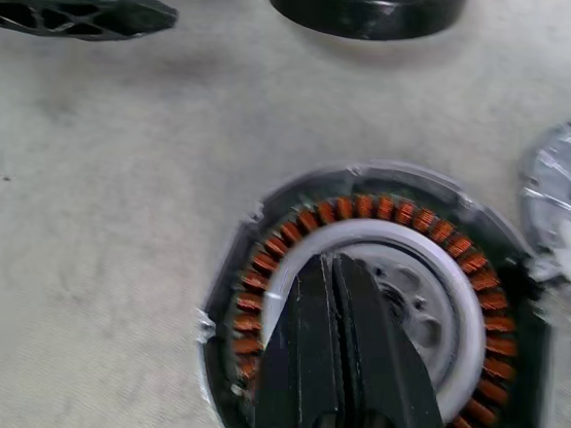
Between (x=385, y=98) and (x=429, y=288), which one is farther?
(x=385, y=98)

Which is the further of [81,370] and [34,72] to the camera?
[34,72]

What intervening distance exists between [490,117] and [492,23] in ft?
0.177

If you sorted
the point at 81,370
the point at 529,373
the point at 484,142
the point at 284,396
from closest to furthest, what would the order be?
the point at 284,396, the point at 529,373, the point at 81,370, the point at 484,142

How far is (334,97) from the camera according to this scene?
6.41 inches

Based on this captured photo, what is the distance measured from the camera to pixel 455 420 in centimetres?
9.6

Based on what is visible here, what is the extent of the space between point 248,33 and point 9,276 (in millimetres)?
134

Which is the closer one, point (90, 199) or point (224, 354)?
point (224, 354)

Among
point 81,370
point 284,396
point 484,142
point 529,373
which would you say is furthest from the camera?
point 484,142

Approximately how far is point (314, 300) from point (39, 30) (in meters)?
0.121

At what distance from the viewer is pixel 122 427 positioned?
11.5 centimetres

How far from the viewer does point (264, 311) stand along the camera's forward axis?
0.329 feet

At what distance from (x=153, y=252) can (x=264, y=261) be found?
0.051 metres

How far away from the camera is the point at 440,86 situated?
16.4cm

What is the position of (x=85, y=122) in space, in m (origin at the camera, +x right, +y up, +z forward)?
(-0.079, 0.036, 0.160)

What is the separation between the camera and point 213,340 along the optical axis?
101mm

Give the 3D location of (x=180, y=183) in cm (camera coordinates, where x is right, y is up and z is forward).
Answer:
(-3.8, 1.1, 14.8)

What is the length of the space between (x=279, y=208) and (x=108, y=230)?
6.7 cm

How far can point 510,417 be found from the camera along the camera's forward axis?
0.312ft

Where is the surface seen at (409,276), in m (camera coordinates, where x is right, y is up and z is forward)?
(0.031, -0.016, 0.103)

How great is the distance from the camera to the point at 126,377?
0.121 metres

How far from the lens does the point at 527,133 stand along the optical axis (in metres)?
0.153

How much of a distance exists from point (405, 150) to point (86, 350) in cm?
12.7
